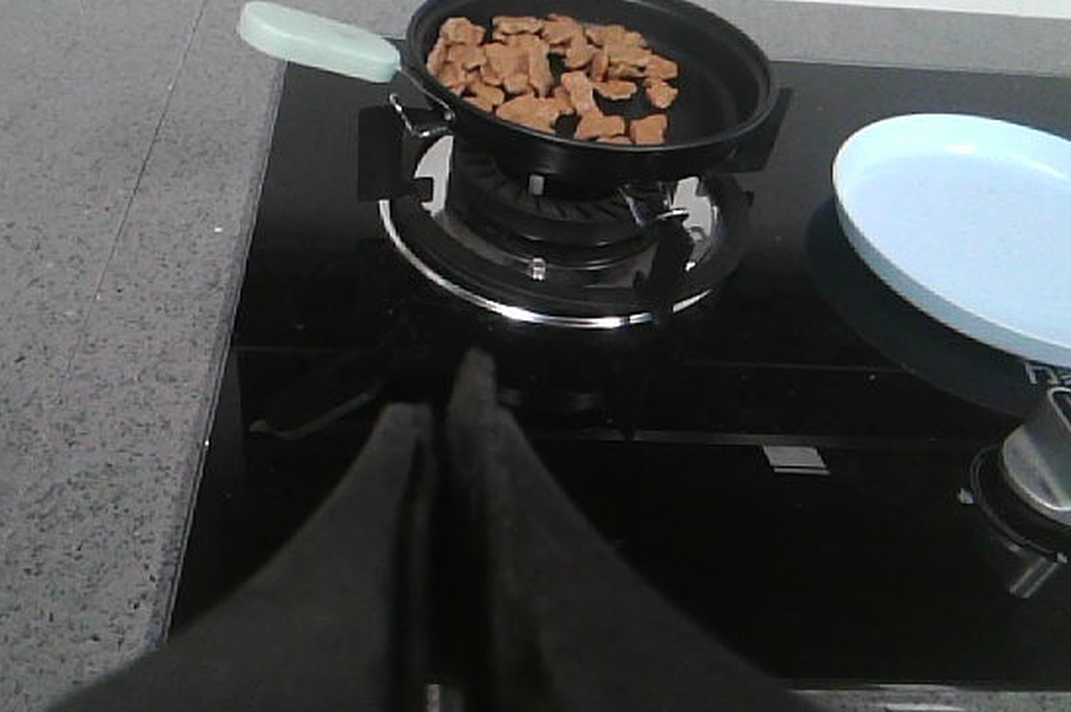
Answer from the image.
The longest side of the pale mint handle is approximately 6.3 cm.
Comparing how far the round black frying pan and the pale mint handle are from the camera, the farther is the round black frying pan.
